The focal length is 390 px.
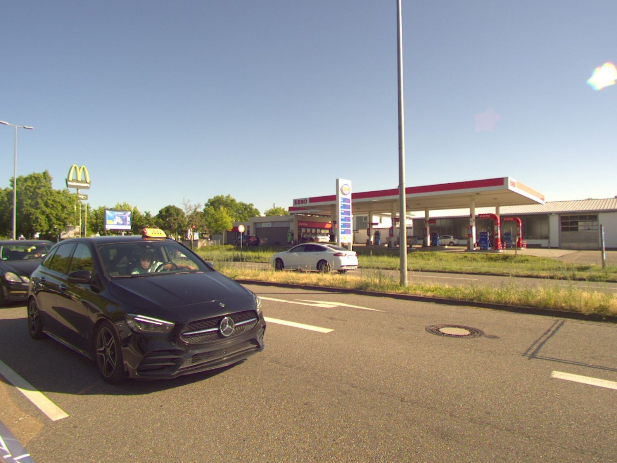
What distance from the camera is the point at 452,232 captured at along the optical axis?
5721 cm

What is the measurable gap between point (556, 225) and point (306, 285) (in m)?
49.2

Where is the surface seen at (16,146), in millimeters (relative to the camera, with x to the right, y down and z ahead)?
(-22764, -6470, 29449)

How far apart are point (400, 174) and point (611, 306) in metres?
4.97

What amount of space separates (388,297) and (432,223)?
40.5m

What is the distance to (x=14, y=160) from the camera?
2929 cm

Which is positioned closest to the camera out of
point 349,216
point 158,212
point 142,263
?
point 142,263

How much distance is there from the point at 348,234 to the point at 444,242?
27513mm

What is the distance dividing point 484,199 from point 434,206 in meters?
7.34

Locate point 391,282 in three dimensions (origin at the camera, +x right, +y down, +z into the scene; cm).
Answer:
(215, 130, 1017)

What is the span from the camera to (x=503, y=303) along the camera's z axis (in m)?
7.91

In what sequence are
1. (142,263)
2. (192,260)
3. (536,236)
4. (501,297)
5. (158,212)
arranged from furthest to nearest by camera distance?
1. (158,212)
2. (536,236)
3. (501,297)
4. (142,263)
5. (192,260)

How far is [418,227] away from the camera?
62.3 m

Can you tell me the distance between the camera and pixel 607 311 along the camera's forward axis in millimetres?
6921

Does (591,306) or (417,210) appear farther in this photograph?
(417,210)

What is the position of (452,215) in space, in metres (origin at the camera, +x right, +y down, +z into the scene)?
(21.43, -2.30, 58.31)

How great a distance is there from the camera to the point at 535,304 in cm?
765

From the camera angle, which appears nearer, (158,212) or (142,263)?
(142,263)

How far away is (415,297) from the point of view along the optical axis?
8.93 m

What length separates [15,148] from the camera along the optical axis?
29.4m

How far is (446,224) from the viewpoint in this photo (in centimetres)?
5766

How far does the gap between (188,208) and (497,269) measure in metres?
35.6
